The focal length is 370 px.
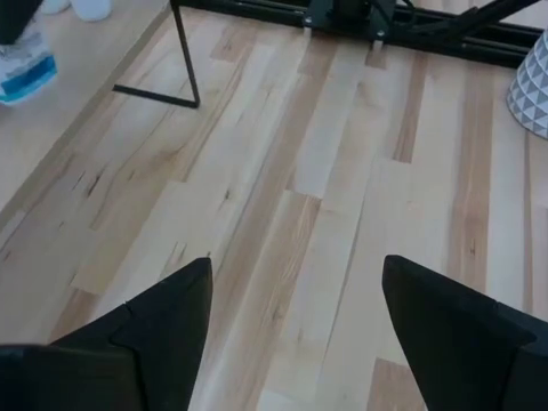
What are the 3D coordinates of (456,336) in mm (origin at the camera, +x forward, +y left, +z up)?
(73, -36, -26)

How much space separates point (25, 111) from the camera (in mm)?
284

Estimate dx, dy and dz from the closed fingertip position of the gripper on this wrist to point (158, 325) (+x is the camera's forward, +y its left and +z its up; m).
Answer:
(-0.044, 0.028, -0.001)

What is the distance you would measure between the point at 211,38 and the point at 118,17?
0.244 m

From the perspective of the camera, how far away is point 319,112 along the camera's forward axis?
19.32 inches

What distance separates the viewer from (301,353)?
0.334 m

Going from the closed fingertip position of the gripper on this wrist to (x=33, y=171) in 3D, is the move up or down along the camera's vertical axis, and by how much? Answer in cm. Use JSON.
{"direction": "up", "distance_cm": 4.4}

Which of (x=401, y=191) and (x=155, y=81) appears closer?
(x=401, y=191)

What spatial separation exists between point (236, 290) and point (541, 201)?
1.166ft

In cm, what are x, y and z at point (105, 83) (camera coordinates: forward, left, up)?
(30.4, 14.1, 10.1)

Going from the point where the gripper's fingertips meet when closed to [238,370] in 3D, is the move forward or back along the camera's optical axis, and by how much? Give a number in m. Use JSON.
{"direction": "forward", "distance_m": 0.216}

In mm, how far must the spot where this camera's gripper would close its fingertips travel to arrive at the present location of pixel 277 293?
261

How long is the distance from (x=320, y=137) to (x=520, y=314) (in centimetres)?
41.2

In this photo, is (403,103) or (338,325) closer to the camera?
(338,325)

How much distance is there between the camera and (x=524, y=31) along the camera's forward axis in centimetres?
55.0

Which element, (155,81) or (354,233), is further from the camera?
(155,81)

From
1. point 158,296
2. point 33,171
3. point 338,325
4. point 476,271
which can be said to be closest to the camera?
point 158,296

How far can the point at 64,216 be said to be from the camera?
40.5 centimetres

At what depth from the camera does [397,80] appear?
52.5 cm

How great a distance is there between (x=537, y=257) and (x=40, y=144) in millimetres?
471

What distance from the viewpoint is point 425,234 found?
0.398m

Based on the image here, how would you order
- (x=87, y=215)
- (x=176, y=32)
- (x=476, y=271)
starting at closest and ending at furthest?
(x=476, y=271)
(x=87, y=215)
(x=176, y=32)

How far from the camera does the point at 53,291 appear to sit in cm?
36.0

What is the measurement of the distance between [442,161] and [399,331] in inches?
15.78

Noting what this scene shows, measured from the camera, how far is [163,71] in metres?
0.531

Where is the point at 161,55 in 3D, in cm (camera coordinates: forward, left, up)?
(55.1, 16.9, 22.6)

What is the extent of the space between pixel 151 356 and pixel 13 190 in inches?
9.61
